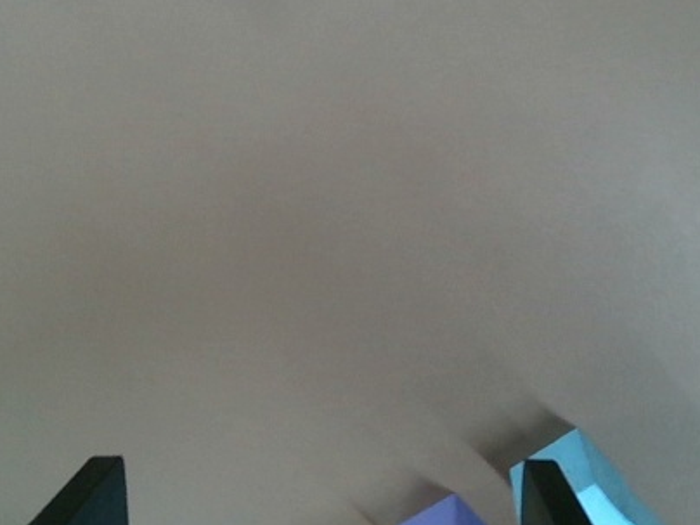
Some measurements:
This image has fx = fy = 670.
1. What's the camera depth reading for the surface at (80, 492)? Report lengths in inches.
The depth is 5.2 in.
2. What's the distance from my viewpoint to the surface at (529, 136)? Report lengths in inches.
The surface at (529, 136) sits about 16.1 in away.
3. how about the surface at (387, 162), is it farther than 35 in from the camera
Write 1 for yes and 0 for no.
0
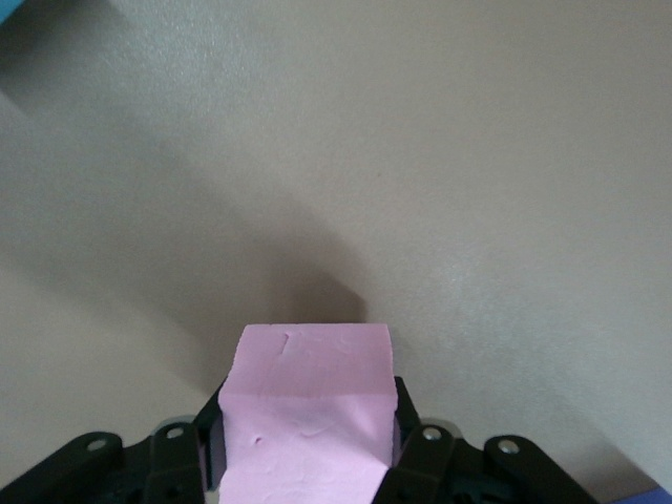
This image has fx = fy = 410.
4. What's the camera depth reading for the surface at (649, 173)? Report lengths in inches.
The depth is 7.5 in.
5. What's the distance from my viewpoint to the surface at (438, 224)? Report lengths in inches.
The surface at (438, 224) sits about 7.6 in away.
6. how about the surface at (526, 417), is it farther than 4.2 in from the camera
Write 1 for yes and 0 for no.
1
